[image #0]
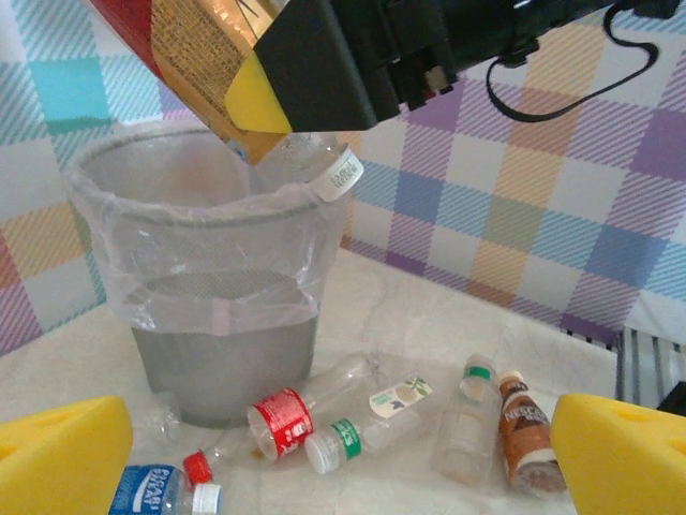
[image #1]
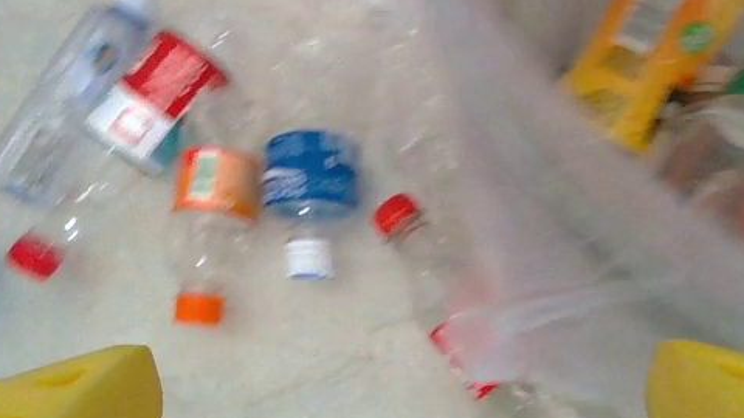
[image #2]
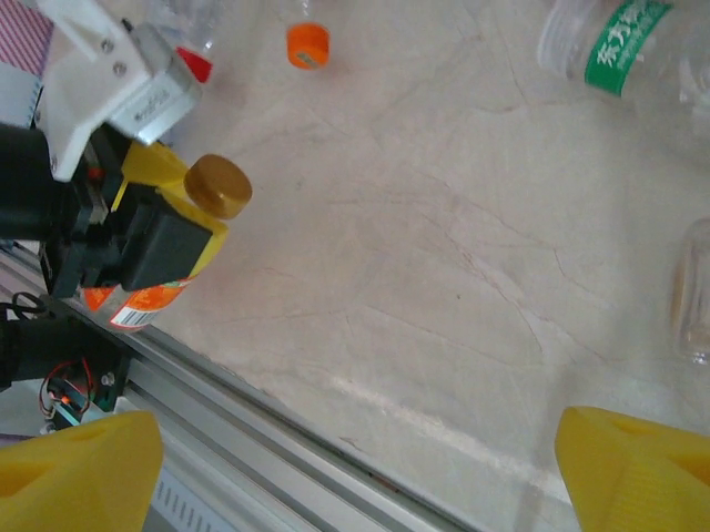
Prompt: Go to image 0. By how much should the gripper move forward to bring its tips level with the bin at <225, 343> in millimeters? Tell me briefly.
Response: Roughly 257 mm.

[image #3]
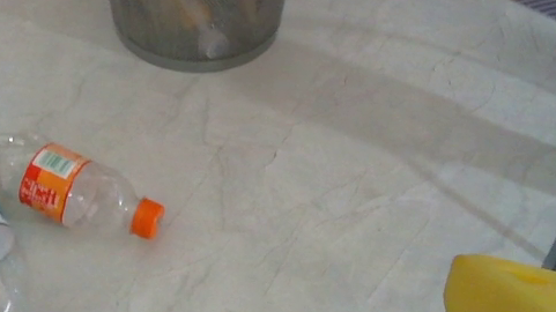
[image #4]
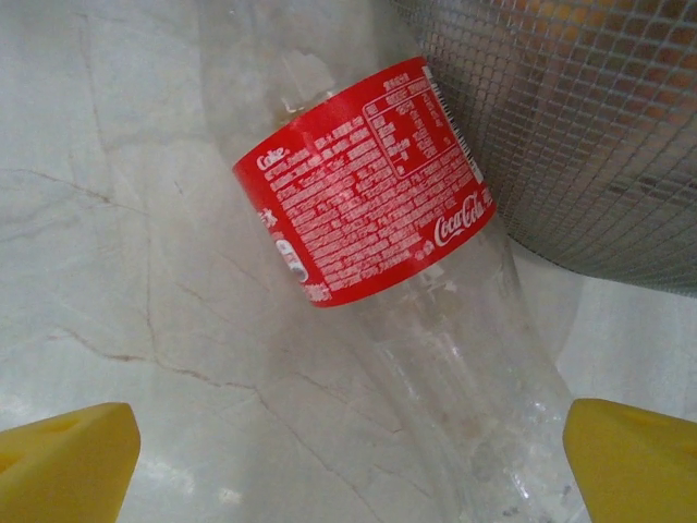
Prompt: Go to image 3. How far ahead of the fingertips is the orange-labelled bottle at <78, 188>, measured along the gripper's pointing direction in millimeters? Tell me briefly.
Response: The orange-labelled bottle at <78, 188>: 227 mm.

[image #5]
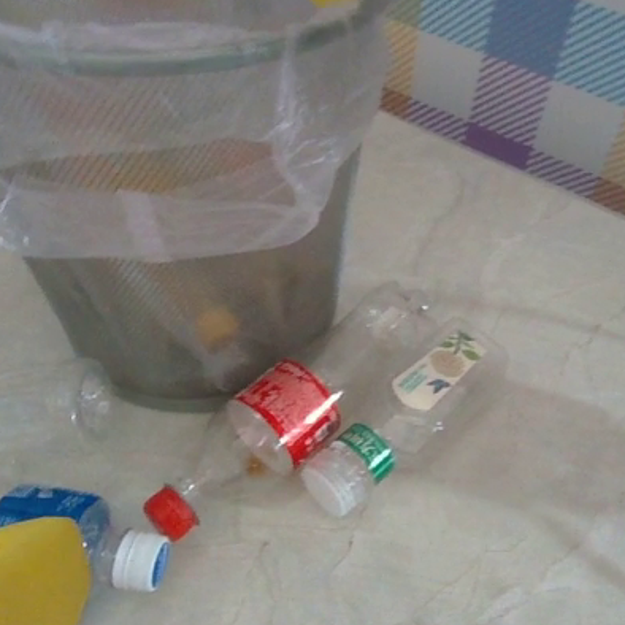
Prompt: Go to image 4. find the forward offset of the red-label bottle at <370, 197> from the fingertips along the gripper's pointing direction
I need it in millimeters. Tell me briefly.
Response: Roughly 29 mm ahead of the tips.

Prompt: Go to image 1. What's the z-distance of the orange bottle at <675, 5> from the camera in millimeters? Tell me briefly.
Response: I'd say 282 mm.

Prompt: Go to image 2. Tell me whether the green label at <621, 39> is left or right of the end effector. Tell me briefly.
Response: It's right for the green label at <621, 39>.

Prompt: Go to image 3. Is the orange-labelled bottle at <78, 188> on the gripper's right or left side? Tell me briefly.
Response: The answer is left.

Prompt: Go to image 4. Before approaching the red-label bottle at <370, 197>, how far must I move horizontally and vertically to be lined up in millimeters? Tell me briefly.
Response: Go 5 mm right and 42 mm up.

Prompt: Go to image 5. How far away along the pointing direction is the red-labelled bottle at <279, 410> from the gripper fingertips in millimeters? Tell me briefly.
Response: The red-labelled bottle at <279, 410>: 258 mm.

